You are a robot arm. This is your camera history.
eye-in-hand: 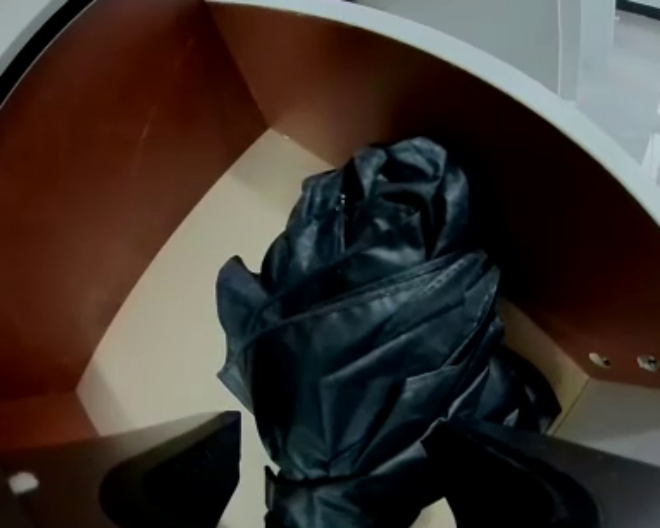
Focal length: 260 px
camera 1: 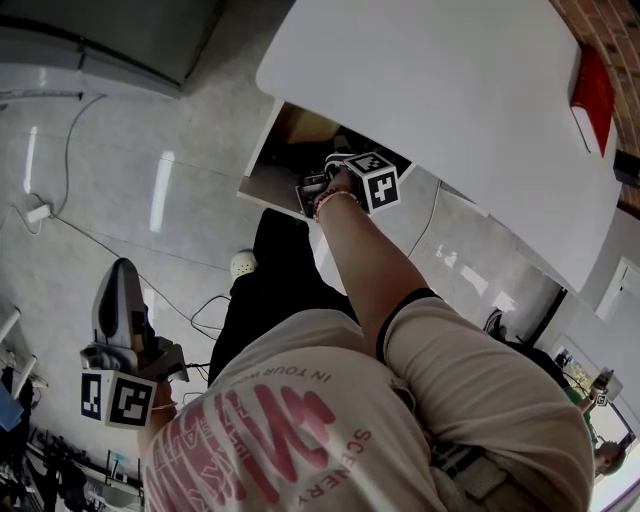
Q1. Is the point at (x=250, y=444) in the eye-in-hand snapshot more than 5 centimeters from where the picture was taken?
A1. yes

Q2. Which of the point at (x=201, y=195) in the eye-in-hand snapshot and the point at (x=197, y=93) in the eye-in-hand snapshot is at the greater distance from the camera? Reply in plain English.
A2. The point at (x=201, y=195) in the eye-in-hand snapshot is further away.

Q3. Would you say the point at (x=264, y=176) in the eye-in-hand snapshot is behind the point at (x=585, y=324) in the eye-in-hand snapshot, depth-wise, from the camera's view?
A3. yes

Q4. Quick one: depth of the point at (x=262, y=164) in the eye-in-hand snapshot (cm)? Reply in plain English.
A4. Close to 17.6 centimeters.

